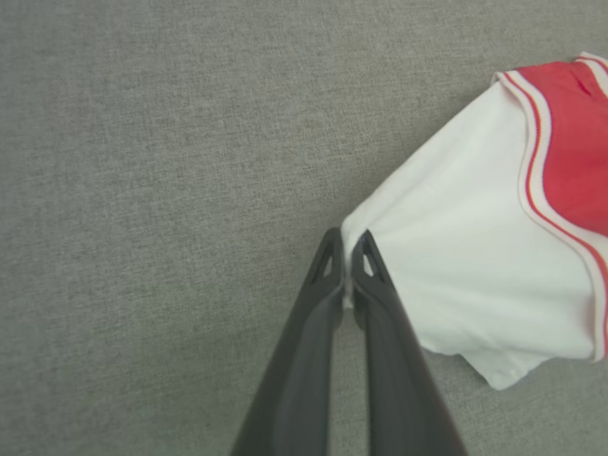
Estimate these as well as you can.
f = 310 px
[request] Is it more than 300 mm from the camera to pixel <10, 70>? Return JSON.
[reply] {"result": false}
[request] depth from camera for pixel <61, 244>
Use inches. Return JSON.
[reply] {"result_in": 5.4}
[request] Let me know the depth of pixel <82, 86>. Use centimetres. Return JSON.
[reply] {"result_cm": 14.8}
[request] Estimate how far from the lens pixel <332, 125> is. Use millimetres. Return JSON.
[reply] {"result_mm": 151}
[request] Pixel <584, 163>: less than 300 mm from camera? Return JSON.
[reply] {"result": true}
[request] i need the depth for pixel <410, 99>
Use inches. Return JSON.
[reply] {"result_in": 6.2}
